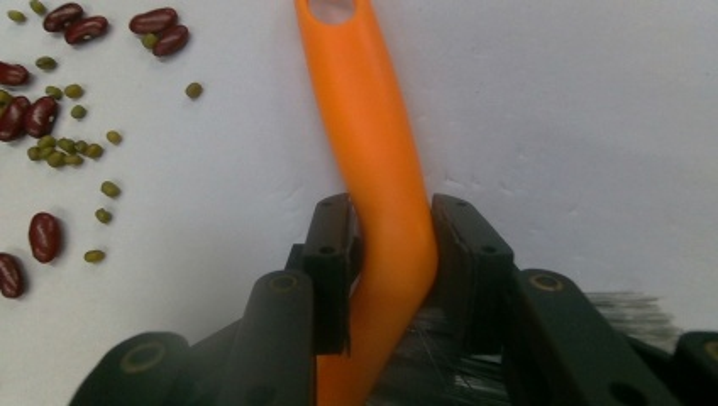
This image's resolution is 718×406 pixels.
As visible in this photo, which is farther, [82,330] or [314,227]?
[82,330]

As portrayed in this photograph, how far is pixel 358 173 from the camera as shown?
0.283 feet

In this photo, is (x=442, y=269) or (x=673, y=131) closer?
(x=442, y=269)

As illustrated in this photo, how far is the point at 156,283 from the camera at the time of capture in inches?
4.42

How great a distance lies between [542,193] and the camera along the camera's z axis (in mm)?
108

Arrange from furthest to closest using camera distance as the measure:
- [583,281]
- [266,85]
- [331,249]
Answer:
[266,85] > [583,281] > [331,249]

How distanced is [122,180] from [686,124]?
176 millimetres

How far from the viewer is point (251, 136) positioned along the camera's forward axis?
0.120m

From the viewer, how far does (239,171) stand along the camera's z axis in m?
0.117

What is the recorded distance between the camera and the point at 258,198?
0.377ft

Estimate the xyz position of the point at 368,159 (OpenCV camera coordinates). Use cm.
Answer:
(0.2, -1.0, 8.5)

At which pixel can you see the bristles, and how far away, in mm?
(627, 305), 100 mm

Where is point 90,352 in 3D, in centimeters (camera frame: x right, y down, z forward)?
(-8.0, 4.5, 11.0)

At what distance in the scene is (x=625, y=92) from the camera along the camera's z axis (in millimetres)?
112

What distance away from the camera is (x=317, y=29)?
94mm

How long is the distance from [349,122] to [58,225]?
0.103 m

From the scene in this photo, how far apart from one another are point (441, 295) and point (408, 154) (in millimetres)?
34
